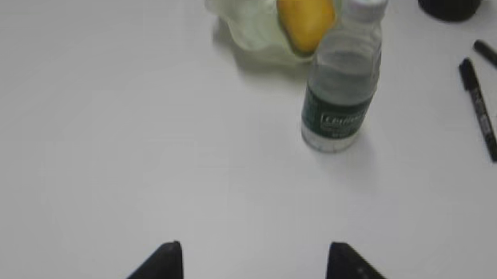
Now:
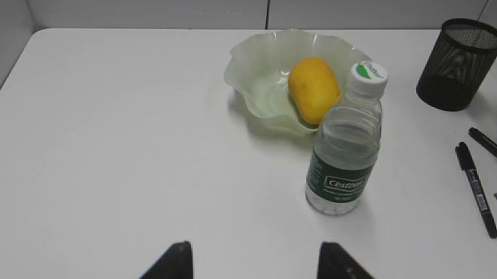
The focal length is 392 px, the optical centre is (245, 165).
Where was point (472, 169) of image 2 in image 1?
[476, 88]
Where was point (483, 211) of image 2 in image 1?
[485, 134]
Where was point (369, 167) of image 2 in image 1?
[368, 99]
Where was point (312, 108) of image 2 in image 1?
[304, 33]
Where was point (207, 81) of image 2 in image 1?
[186, 9]
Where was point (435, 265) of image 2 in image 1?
[437, 194]
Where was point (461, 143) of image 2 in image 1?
[465, 60]
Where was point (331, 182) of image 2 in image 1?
[327, 119]
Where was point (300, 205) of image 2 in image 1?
[296, 143]
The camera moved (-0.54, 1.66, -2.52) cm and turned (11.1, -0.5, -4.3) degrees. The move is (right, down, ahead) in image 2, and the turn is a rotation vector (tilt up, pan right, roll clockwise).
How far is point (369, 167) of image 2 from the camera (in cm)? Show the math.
In image 1: (368, 99)
Lens distortion: small
With the camera's turn undone = (368, 99) rotated by (-11.1, 0.5, 4.3) degrees = (372, 185)
Disparity in y = 185 − 167 = 18 px
Pixels from centre = 185 − 165 = 20 px
Depth = (focal length × move down − pixels from centre × move ahead) ÷ disparity = (392 × 1.66 − 20 × (-2.52)) ÷ 18 = (650.72 − (-50.4)) ÷ 18 = 701.12 ÷ 18 = 39.0 cm
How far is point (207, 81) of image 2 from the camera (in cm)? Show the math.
In image 1: (186, 9)
Lens distortion: small
With the camera's turn undone = (186, 9) rotated by (-11.1, 0.5, 4.3) degrees = (201, 88)
Disparity in y = 88 − 81 = 7 px, too small to triangulate
Depth by eye ≈ 58.5 cm
